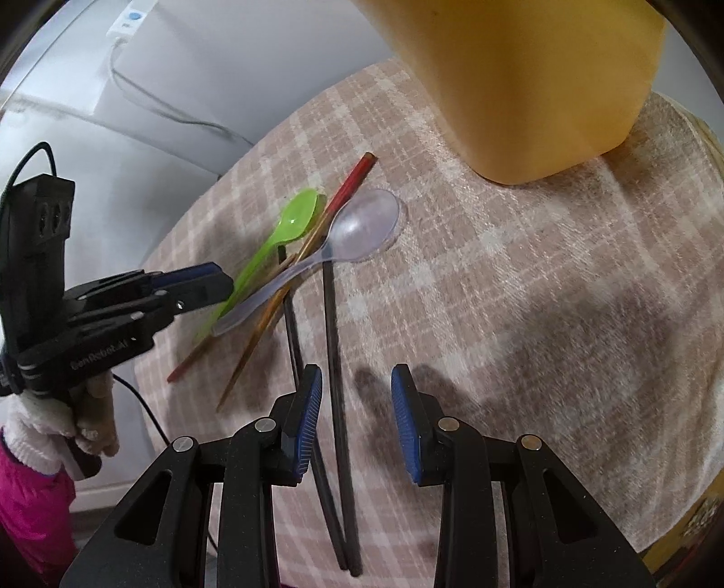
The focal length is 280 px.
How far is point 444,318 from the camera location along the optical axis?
13.2 cm

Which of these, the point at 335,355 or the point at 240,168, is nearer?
the point at 335,355

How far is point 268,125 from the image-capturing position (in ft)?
1.11

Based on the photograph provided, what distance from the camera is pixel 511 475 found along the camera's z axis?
0.06m

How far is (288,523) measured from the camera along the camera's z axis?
161 millimetres

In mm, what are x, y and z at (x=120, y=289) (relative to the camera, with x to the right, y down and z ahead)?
(-160, -7, 137)

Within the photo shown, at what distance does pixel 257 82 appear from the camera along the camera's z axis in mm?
245

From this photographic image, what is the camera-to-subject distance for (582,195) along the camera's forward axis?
0.327 ft

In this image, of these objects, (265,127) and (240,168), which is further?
(265,127)

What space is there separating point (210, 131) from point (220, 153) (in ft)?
0.23

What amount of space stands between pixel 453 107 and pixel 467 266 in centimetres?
7.5

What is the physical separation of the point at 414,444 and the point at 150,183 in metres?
0.53

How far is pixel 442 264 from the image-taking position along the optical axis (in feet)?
0.44

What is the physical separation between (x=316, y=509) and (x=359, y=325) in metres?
0.14

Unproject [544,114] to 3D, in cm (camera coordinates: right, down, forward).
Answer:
(6.3, -6.3, 6.2)

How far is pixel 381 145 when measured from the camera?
158 millimetres

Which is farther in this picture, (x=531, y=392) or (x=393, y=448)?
(x=393, y=448)

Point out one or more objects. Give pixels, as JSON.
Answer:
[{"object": "cable", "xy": [186, 121]}, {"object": "yellow cup", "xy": [534, 82]}]
